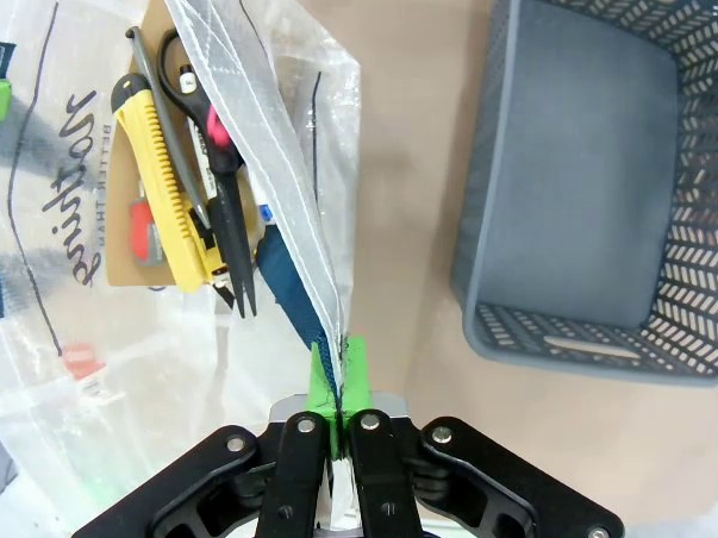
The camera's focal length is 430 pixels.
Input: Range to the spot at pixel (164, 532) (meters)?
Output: Around 0.072 meters
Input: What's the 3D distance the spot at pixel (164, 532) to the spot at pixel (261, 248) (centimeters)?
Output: Around 17.9 centimeters
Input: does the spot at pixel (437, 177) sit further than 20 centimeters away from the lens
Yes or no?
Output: Yes
